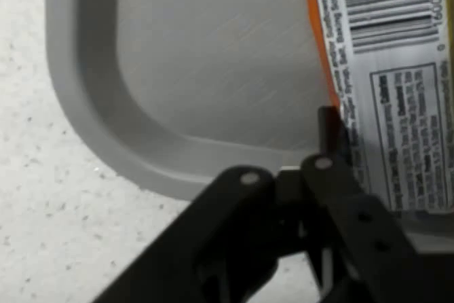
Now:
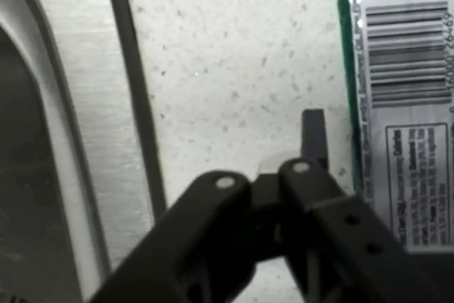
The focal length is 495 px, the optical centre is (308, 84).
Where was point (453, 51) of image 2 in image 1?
moved
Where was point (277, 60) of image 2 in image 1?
out of view
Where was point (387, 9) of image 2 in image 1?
moved
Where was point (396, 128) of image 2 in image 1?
moved
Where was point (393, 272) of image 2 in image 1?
on the gripper
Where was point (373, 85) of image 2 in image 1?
moved
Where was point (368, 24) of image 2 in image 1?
moved
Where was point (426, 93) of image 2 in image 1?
moved
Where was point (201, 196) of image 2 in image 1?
on the gripper
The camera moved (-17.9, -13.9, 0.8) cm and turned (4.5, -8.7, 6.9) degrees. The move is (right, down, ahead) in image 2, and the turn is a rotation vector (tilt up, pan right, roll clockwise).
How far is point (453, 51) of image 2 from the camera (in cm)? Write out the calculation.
Same point in image 1: it moved, so can't triangulate
Depth by eye ≈ 15.2 cm
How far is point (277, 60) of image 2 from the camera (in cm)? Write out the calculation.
Same point in image 1: out of view, so can't triangulate
Depth by eye ≈ 18.4 cm
